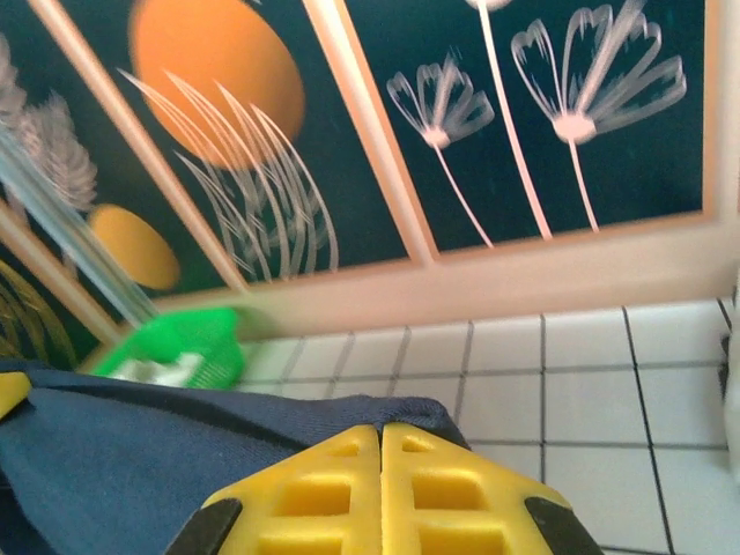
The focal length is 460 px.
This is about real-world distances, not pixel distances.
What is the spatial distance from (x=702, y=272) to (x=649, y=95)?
0.747ft

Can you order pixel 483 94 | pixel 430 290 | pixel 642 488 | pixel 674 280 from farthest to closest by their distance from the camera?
pixel 430 290, pixel 674 280, pixel 483 94, pixel 642 488

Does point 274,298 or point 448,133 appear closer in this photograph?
point 448,133

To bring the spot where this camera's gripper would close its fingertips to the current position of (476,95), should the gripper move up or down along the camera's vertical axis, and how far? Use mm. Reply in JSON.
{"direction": "up", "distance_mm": 236}

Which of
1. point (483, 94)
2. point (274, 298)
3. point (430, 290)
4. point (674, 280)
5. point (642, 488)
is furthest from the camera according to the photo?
point (274, 298)

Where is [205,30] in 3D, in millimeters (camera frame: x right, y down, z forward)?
(-192, -294, 528)

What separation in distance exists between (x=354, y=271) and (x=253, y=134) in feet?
0.792

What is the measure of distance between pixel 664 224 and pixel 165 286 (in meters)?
0.805

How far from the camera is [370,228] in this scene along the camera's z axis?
64.1cm

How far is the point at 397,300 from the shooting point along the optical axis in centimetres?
71.2

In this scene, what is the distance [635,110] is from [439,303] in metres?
0.350

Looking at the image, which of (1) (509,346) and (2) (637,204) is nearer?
(2) (637,204)

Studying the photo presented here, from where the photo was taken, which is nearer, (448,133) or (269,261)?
(448,133)

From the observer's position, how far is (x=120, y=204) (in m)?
0.753

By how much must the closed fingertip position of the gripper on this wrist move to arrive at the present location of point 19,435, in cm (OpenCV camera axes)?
(-20.8, 5.5, 17.2)

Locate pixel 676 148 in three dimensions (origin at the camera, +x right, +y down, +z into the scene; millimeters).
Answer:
(317, -138, 466)

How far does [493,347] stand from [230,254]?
443 mm

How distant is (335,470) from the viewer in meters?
0.071

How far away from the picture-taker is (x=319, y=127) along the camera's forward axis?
0.566 meters

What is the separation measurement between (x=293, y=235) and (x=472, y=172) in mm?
285

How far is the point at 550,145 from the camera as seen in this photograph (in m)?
0.500

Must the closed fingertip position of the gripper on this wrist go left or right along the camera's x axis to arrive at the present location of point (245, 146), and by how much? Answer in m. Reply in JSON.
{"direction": "left", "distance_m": 0.169}

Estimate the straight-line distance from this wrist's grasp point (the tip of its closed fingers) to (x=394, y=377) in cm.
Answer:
56.1

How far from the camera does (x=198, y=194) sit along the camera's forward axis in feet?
2.276

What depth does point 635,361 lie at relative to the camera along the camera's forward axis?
0.518 meters

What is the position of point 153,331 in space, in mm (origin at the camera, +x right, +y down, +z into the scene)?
(-410, 93, 862)

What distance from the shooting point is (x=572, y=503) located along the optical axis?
42.6 centimetres
